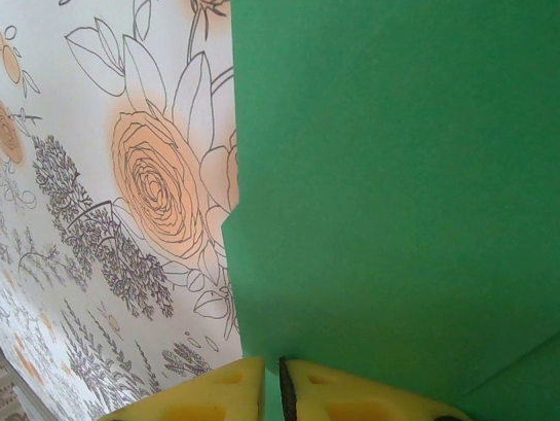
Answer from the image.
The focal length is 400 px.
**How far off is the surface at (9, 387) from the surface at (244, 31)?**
0.786 meters

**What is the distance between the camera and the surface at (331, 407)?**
0.066 meters

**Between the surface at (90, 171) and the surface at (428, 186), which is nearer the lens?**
The surface at (428, 186)

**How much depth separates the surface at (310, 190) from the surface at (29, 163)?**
0.093 meters

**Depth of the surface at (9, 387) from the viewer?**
0.636 meters

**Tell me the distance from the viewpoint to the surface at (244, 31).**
0.063 meters

